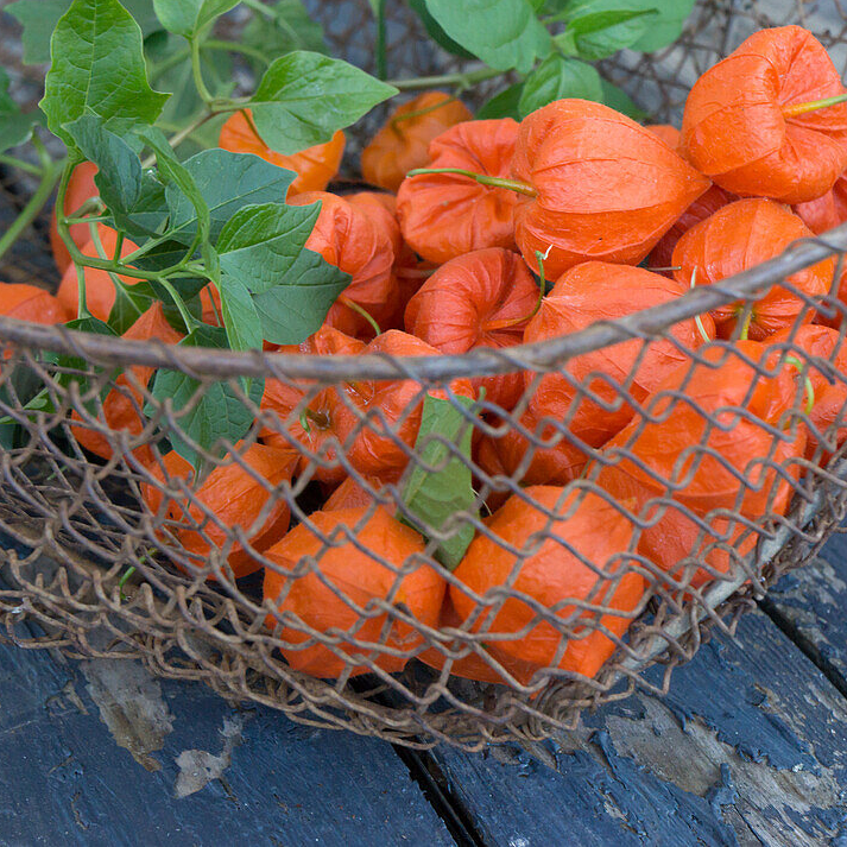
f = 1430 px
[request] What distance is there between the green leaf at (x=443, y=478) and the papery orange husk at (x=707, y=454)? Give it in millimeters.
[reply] ~58 mm
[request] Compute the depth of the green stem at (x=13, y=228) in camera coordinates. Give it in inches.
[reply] ~18.3 in
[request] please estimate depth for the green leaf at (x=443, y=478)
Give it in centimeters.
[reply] ~31.6 cm
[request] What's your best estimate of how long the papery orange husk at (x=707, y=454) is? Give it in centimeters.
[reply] ~5.4 cm
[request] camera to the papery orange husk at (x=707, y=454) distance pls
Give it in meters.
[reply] ~0.310 m
